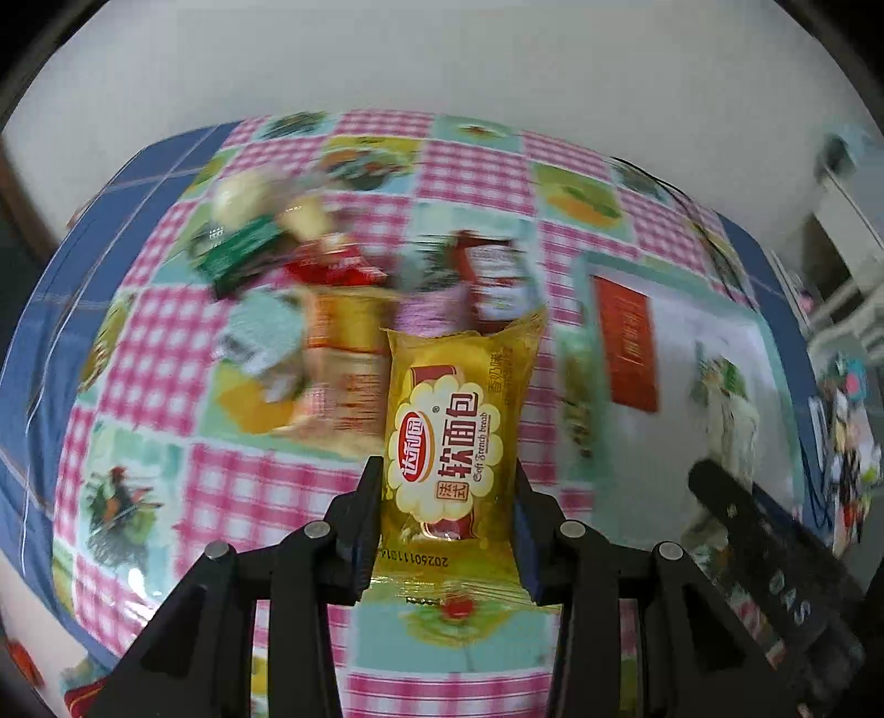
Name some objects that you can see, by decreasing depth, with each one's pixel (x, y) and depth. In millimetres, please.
- red packet: [626, 328]; 245 mm
- white round object: [239, 198]; 223 mm
- green box: [222, 265]; 211 mm
- purple wrapped snack: [441, 312]; 198 mm
- red candy wrapper: [346, 266]; 191 mm

